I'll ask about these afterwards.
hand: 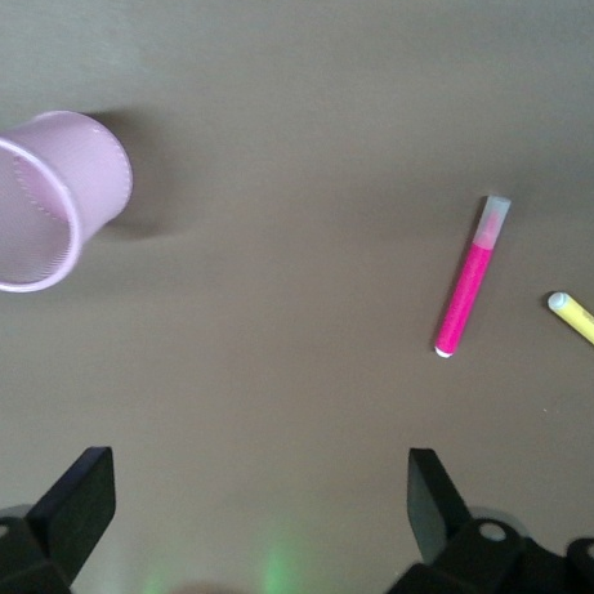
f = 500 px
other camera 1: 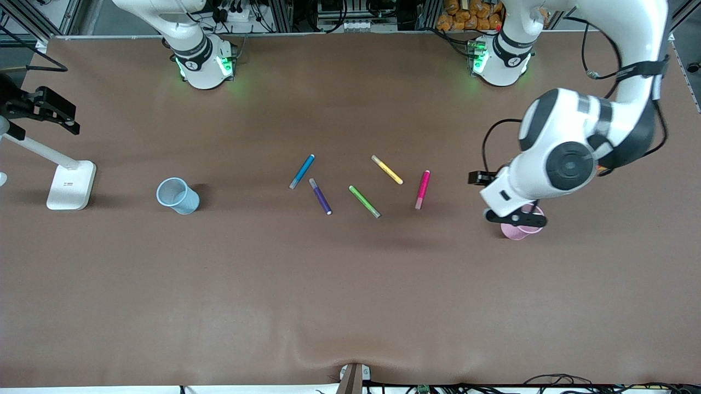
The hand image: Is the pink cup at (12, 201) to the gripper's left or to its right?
Left

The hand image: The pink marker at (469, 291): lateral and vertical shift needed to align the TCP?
Right: 14.3 cm; up: 4.2 cm

